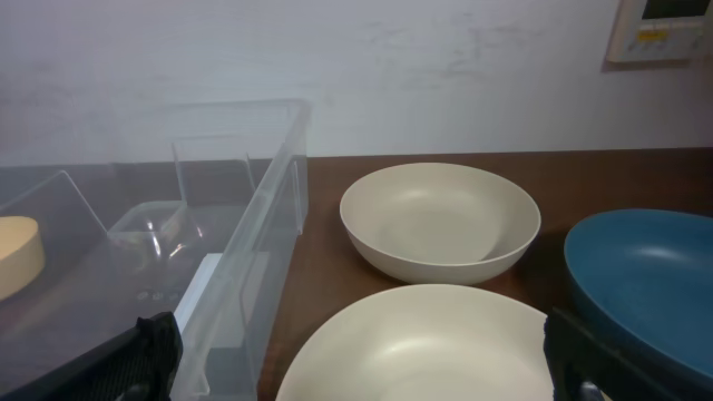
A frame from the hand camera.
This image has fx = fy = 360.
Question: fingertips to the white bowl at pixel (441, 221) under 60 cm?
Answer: Yes.

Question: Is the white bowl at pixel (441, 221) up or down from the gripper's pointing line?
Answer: Down.

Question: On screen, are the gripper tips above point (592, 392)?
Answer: Yes.

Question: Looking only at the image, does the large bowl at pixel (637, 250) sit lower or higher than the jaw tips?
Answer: Higher.

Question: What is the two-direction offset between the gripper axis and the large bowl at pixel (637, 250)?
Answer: Right by 27.7 cm and down by 12.0 cm.

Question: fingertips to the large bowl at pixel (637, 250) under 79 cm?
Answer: Yes.

